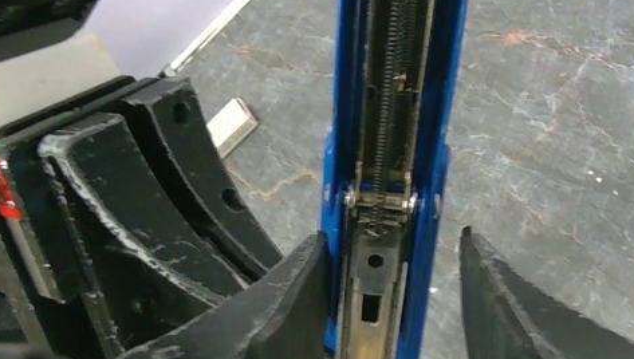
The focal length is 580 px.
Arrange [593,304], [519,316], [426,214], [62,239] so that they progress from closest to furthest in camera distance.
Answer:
[519,316], [426,214], [62,239], [593,304]

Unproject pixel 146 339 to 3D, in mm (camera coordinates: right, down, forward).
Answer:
(-54, 52, 196)

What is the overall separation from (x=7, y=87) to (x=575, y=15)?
371mm

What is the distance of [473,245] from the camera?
0.13 m

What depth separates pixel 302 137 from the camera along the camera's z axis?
1.641ft

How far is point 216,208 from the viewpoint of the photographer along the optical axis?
0.631ft

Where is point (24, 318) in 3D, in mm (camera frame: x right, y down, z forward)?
(-86, 42, 188)

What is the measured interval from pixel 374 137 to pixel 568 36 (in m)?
0.34

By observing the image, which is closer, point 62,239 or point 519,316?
point 519,316

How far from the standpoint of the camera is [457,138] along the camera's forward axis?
1.378ft

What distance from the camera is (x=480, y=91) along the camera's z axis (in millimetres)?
424

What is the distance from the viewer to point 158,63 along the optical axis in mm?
705

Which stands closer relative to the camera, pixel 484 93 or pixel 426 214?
pixel 426 214

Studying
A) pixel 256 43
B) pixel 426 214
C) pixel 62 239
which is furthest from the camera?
pixel 256 43

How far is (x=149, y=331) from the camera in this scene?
0.20 m

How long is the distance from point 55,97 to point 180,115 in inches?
1.39

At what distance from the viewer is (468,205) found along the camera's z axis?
39.6cm

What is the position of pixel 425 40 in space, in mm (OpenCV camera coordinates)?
(20, -26, 105)

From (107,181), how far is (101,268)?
0.03 meters

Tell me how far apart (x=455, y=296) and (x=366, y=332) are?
0.836 feet

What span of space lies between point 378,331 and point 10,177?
4.00 inches

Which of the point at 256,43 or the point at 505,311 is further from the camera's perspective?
the point at 256,43

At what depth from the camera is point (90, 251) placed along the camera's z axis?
17.6cm
